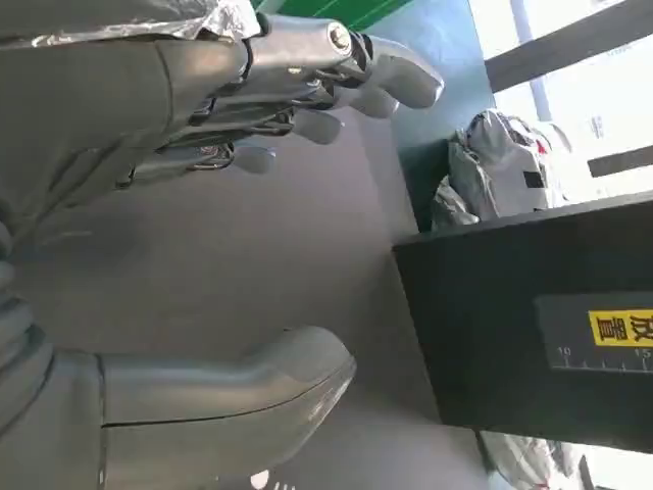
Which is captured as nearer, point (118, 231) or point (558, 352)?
point (118, 231)

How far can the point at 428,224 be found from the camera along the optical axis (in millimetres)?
428

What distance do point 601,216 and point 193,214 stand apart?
223 millimetres

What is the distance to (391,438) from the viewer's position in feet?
0.986

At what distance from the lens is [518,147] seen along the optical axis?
0.419m

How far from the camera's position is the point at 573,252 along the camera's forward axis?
261 millimetres

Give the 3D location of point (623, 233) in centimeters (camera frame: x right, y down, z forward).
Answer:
(16.4, -0.6, 24.3)

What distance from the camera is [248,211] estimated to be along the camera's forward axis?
0.785ft

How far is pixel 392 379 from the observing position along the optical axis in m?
0.315

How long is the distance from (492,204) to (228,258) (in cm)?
28.8

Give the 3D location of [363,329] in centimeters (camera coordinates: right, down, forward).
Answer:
(2.5, 5.8, 30.0)

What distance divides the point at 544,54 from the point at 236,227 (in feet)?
7.172

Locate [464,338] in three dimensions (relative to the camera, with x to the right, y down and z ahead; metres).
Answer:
(0.101, 0.068, 0.322)

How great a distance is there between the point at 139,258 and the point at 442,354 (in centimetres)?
24.0

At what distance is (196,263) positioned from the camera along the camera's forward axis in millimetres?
208

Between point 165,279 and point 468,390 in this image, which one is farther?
point 468,390

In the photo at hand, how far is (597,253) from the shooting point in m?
0.254

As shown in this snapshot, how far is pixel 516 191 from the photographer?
1.381 feet

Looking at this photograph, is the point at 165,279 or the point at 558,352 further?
the point at 558,352

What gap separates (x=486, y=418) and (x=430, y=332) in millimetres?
74

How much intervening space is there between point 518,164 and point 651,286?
0.205 metres
